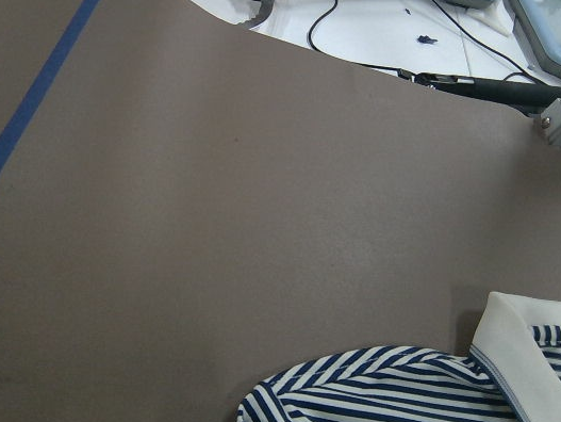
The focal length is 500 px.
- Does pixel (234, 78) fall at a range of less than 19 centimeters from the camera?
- No
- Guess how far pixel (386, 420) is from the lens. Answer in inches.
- ~9.5 inches
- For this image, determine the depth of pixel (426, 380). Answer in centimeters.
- ~25.9 centimeters
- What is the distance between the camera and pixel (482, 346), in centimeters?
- ~27.5 centimeters
